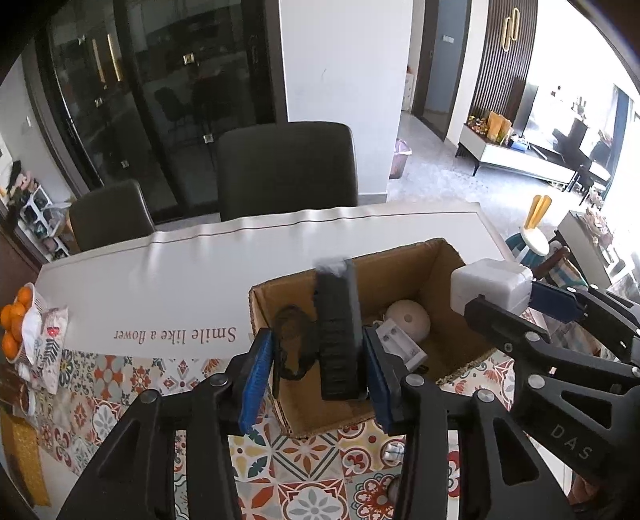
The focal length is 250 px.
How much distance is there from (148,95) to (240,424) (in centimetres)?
152.1

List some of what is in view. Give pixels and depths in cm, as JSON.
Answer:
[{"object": "white battery holder", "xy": [400, 346], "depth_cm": 28.6}, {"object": "patterned tile mat", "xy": [296, 468], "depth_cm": 25.0}, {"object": "open cardboard box", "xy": [444, 256], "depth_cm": 27.4}]

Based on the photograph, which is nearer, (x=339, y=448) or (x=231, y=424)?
(x=231, y=424)

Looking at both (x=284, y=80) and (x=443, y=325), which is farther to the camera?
(x=284, y=80)

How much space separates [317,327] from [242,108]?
134.2cm

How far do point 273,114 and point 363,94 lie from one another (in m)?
0.470

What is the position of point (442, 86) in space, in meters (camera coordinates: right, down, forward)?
(1.597, -2.370, 2.166)

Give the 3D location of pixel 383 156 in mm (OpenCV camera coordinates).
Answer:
(393, -685, 1309)

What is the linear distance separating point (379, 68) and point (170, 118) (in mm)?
1118

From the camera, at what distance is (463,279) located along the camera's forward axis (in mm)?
124

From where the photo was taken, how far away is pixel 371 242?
46.1cm

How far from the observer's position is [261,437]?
0.275m

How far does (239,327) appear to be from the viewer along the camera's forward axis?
369 mm

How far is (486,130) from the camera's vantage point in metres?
1.600

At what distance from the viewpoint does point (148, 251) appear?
0.462 metres

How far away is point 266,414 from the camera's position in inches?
11.62

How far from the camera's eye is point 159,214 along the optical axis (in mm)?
1505

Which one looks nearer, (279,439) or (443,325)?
(279,439)
